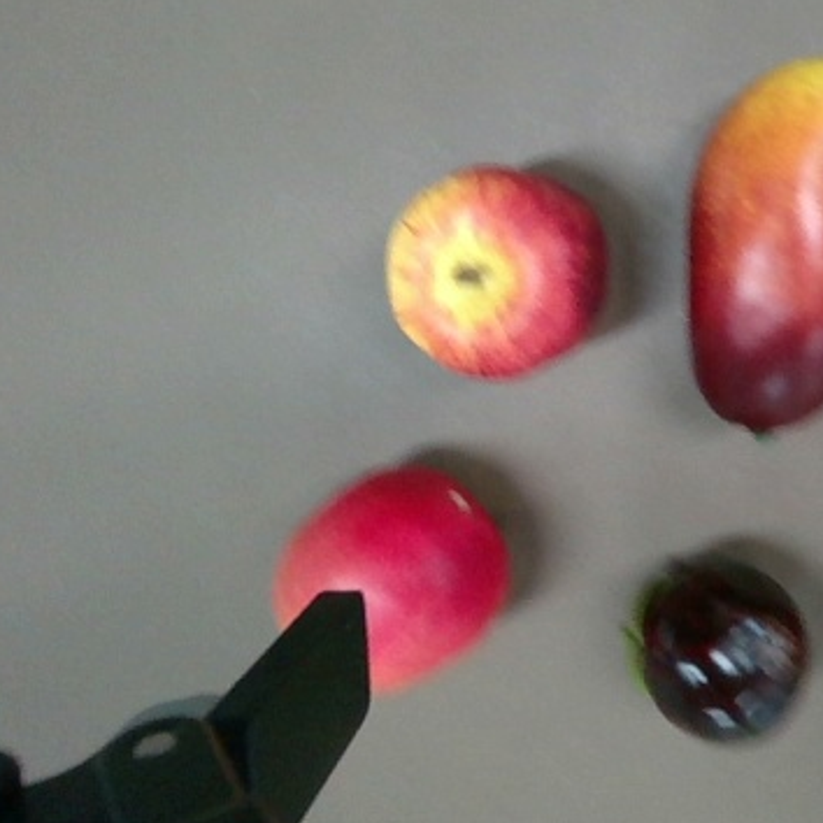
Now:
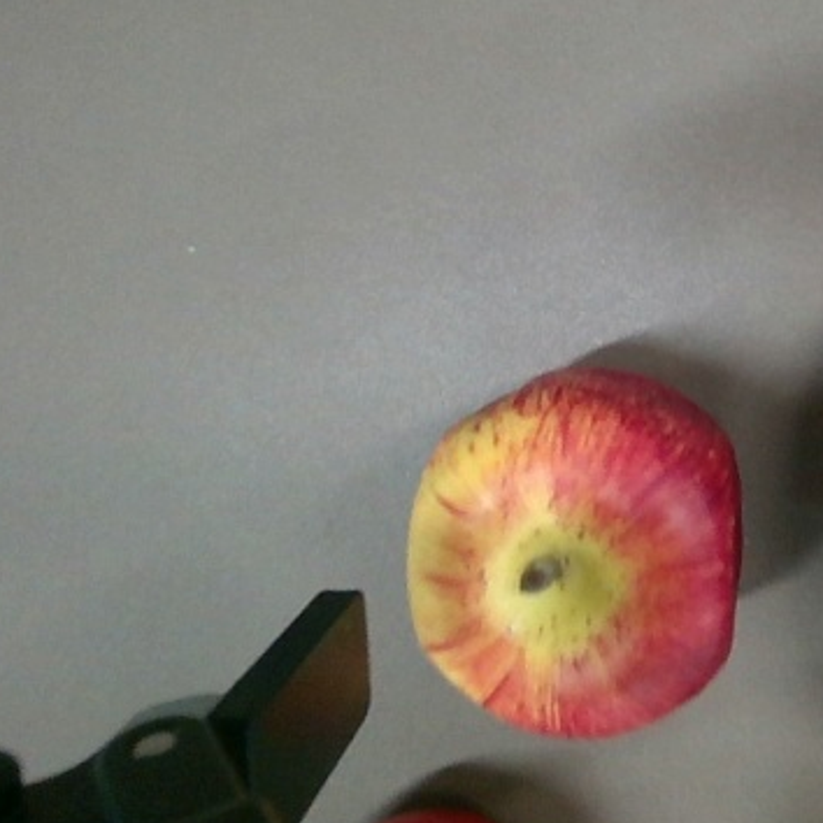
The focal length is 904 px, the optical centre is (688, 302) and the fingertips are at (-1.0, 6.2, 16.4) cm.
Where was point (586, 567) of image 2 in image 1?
[493, 270]
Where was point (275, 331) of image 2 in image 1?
[310, 149]
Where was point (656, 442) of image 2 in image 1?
[539, 200]
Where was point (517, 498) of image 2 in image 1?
[452, 226]
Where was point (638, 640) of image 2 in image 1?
[523, 314]
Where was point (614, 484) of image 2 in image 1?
[511, 221]
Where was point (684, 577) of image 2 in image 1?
[551, 277]
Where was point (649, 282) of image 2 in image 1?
[559, 120]
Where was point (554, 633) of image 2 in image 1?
[473, 308]
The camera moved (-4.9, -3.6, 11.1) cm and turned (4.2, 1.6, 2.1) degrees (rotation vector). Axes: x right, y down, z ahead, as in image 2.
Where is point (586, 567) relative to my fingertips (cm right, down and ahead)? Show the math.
In image 1: (493, 270)
Lens distortion: small
Without the rotation = (493, 270) rotated by (-4.2, -1.6, -2.1) degrees = (466, 344)
Shift in y = 344 − 567 = -223 px
Pixels from centre = 344 − 302 = 42 px
Depth = (focal length × move down − pixels from centre × move ahead) ÷ shift = (904 × (-3.6) − 42 × 11.1) ÷ (-223) = (-3254.4 − 466.2) ÷ (-223) = -3720.6 ÷ (-223) = 16.7 cm
Right of the camera = (x − centre x) × depth ÷ focal length = (586 − 688) × 16.7 ÷ 904 = -1.9 cm
Down from the camera = (y − centre y) × depth ÷ focal length = (567 − 302) × 16.7 ÷ 904 = 4.9 cm
From the fingertips = (right, down, depth) − fingertips = (-1.9, 4.9, 16.7) − (-1.0, 6.2, 16.4) = (-0.9, -1.3, 0.3) cm
Between the fingers? maybe
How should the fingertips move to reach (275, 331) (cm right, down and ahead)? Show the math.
In image 1: (310, 149)
Lens distortion: small
Without the rotation = (310, 149) rotated by (-4.2, -1.6, -2.1) degrees = (279, 229)
Shift in y = 229 − 331 = -102 px
Pixels from centre = 229 − 302 = -73 px
Depth = (focal length × move down − pixels from centre × move ahead) ÷ shift = (904 × (-3.6) − (-73) × 11.1) ÷ (-102) = (-3254.4 − (-810.3)) ÷ (-102) = -2444.1 ÷ (-102) = 24.0 cm
Right of the camera = (x − centre x) × depth ÷ focal length = (275 − 688) × 24.0 ÷ 904 = -11.0 cm
Down from the camera = (y − centre y) × depth ÷ focal length = (331 − 302) × 24.0 ÷ 904 = 0.8 cm
From the fingertips = (right, down, depth) − fingertips = (-11.0, 0.8, 24.0) − (-1.0, 6.2, 16.4) = (-10.0, -5.4, 7.6) cm
Between the fingers? no
